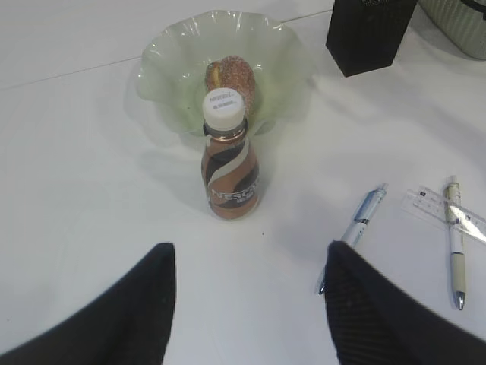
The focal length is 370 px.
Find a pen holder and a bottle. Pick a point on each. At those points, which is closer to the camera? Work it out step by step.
Pen holder: pixel (367, 28), depth ≈ 45.2 cm
Bottle: pixel (230, 163), depth ≈ 32.3 cm
Comparison: 32.3 < 45.2
Closer: bottle
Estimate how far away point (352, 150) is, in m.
0.452
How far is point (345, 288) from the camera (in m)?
0.099
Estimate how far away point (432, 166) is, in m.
0.437
